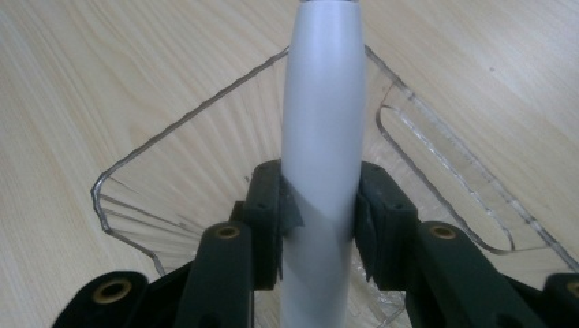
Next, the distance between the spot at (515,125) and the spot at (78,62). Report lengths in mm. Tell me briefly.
That's roughly 332 mm.

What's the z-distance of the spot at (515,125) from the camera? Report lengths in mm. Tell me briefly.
Maybe 211 mm.

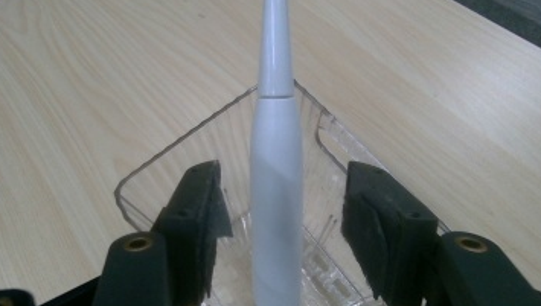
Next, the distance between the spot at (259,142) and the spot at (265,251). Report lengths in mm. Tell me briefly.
That's roughly 44 mm.

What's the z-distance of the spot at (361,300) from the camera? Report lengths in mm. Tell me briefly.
Maybe 210 mm.

